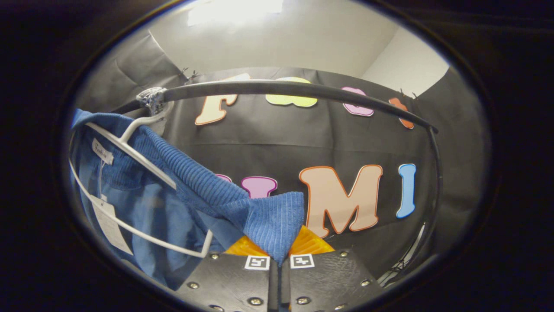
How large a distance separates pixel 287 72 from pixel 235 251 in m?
0.898

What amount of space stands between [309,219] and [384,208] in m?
0.336

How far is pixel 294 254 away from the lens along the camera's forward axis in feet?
0.248

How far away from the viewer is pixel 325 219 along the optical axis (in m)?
0.402

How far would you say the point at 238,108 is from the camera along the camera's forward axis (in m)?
0.565

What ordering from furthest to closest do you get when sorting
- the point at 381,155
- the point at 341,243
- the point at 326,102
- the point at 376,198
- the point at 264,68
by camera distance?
the point at 264,68
the point at 326,102
the point at 381,155
the point at 376,198
the point at 341,243

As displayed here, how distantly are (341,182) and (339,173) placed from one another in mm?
38

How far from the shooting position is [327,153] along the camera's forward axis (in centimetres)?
48.2

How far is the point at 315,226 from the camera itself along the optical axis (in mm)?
397

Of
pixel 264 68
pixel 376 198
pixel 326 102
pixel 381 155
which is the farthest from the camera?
pixel 264 68

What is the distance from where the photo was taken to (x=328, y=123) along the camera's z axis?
53.4 centimetres

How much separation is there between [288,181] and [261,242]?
36.9 centimetres

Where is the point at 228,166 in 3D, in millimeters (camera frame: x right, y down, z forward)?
(-181, 30, 486)

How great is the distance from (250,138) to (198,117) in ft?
1.049

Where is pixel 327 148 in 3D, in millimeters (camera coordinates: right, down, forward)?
(183, -43, 489)

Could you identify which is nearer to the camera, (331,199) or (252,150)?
(331,199)

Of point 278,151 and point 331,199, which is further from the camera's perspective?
point 278,151

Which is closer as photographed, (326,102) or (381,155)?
(381,155)

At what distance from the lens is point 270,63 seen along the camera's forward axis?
1435 millimetres

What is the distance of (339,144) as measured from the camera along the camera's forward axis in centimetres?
49.7

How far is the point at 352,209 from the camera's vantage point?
410mm

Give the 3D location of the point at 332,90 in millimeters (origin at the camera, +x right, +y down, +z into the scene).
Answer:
(56, -81, 120)

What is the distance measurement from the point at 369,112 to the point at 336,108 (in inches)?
8.35
